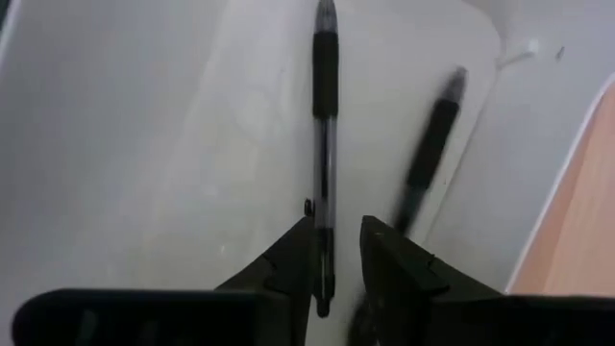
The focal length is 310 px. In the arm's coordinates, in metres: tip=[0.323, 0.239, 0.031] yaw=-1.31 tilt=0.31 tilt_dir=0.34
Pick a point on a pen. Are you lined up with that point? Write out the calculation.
Pen: at (428, 155)
Spot straight below the gripper: (334, 216)
Error right in the picture ~ 0.043 m
Error up in the picture ~ 0.027 m
Picture right, in the arm's axes = (cos(yaw), sin(yaw)) = (cos(-1.31), sin(-1.31)) = (0.258, -0.966)
Picture up, in the arm's axes = (-sin(yaw), cos(yaw)) = (0.966, 0.258)
Move = error right * picture right + error up * picture up = 0.043 * (0.258, -0.966) + 0.027 * (0.966, 0.258) = (0.037, -0.035) m
New position = tip + move = (0.323, 0.239) + (0.037, -0.035) = (0.360, 0.204) m
Length of the move = sqrt(0.037**2 + (-0.035)**2) = 0.051 m
Lined up (within 0.02 m)? 0.051 >= 0.02, so no
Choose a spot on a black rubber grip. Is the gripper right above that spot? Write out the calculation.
Black rubber grip: at (325, 53)
Spot straight below the gripper: (334, 216)
Error right in the picture ~ -0.004 m
Error up in the picture ~ 0.070 m
Picture right, in the arm's axes = (cos(yaw), sin(yaw)) = (cos(-1.31), sin(-1.31)) = (0.258, -0.966)
Picture up, in the arm's axes = (-sin(yaw), cos(yaw)) = (0.966, 0.258)
Move = error right * picture right + error up * picture up = -0.004 * (0.258, -0.966) + 0.070 * (0.966, 0.258) = (0.067, 0.022) m
New position = tip + move = (0.323, 0.239) + (0.067, 0.022) = (0.390, 0.261) m
Length of the move = sqrt(0.067**2 + 0.022**2) = 0.071 m
Lined up (within 0.02 m)? 0.071 >= 0.02, so no
